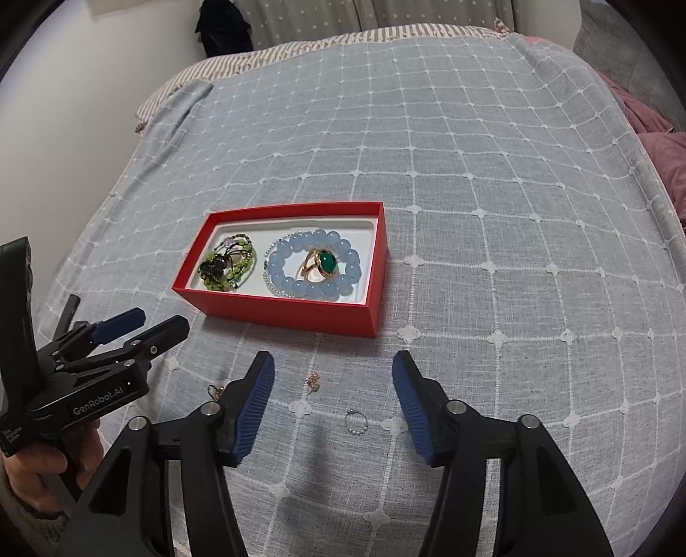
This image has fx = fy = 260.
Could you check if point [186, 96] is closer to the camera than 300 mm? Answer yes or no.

no

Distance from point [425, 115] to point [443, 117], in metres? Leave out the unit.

0.034

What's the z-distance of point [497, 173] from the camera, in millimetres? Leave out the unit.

272

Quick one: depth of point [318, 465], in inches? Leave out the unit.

6.1

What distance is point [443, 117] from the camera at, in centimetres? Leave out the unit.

38.6

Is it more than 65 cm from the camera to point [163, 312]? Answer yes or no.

no

